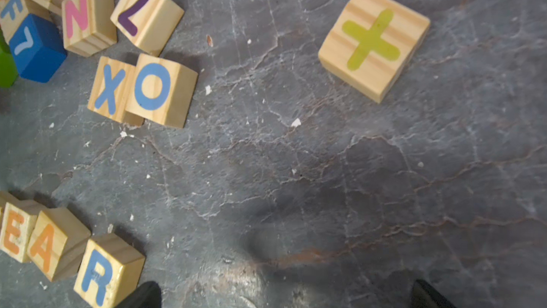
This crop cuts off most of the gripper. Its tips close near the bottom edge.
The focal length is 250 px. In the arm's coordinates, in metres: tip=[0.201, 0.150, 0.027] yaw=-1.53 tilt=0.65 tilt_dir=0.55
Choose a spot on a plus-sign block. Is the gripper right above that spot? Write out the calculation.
Plus-sign block: at (373, 42)
Where the gripper would land: (302, 282)
Error right in the picture: about 0.032 m
Error up in the picture: about 0.091 m
Picture right, in the arm's axes = (cos(yaw), sin(yaw)) = (cos(-1.53), sin(-1.53)) = (0.041, -0.999)
Picture up, in the arm's axes = (-sin(yaw), cos(yaw)) = (0.999, 0.041)
Move = error right * picture right + error up * picture up = 0.032 * (0.041, -0.999) + 0.091 * (0.999, 0.041) = (0.092, -0.028) m
New position = tip + move = (0.201, 0.150) + (0.092, -0.028) = (0.293, 0.122) m
Distance to move = sqrt(0.092^2 + (-0.028)^2) = 0.096 m
Lined up (within 0.02 m)? 0.096 >= 0.02, so no
